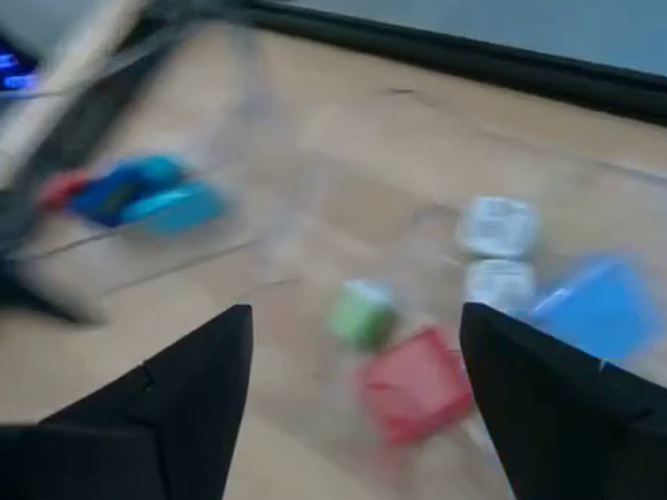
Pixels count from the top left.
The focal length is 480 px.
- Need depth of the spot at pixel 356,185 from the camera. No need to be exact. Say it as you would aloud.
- thirty-five centimetres
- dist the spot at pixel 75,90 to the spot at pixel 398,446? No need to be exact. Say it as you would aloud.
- forty-eight centimetres
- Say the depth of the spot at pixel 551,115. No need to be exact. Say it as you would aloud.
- thirty-two centimetres
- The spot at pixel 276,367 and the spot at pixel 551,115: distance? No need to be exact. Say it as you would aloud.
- twenty-five centimetres
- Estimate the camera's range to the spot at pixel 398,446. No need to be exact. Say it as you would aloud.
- twenty-seven centimetres
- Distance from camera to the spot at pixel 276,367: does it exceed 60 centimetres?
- no
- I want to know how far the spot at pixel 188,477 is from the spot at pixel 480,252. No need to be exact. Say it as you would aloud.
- twenty-two centimetres
